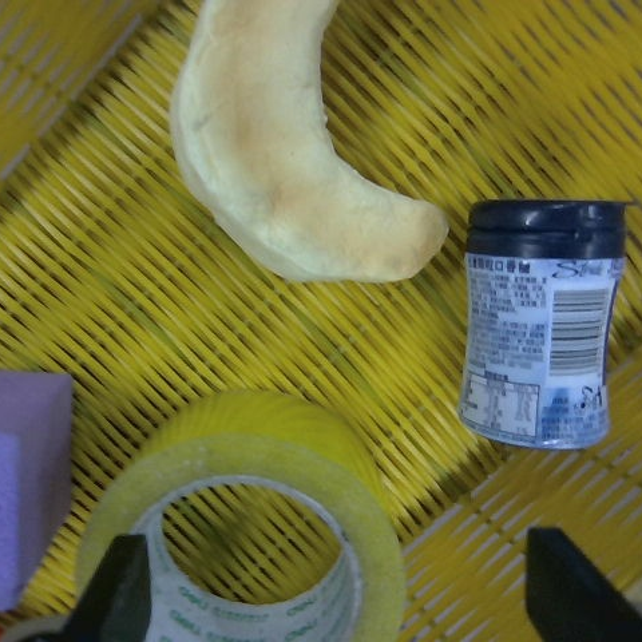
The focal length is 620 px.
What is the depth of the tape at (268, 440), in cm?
19.8
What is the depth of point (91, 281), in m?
0.24
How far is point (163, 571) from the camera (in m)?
0.24
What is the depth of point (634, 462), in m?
0.21
